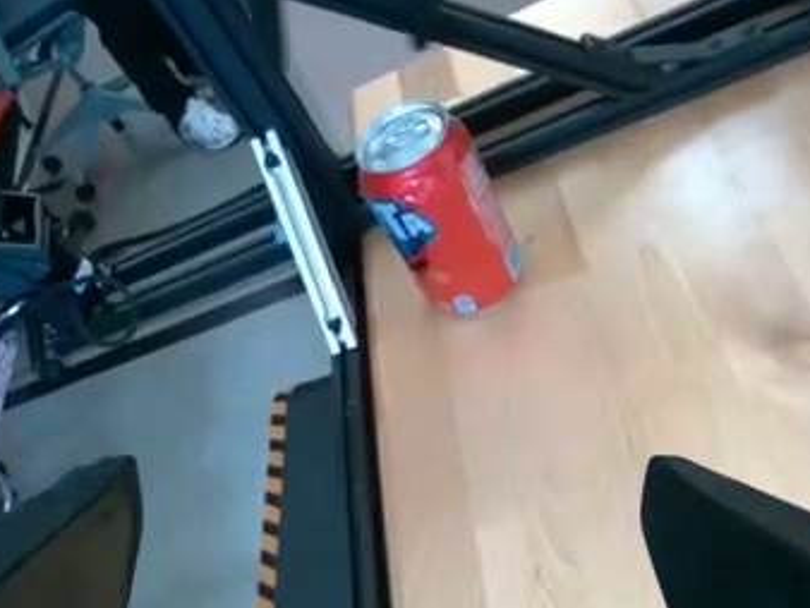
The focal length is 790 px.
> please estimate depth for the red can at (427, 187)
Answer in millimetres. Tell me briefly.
It's roughly 414 mm from the lens.
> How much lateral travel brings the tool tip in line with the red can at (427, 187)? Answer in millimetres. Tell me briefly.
Probably 41 mm to the right.
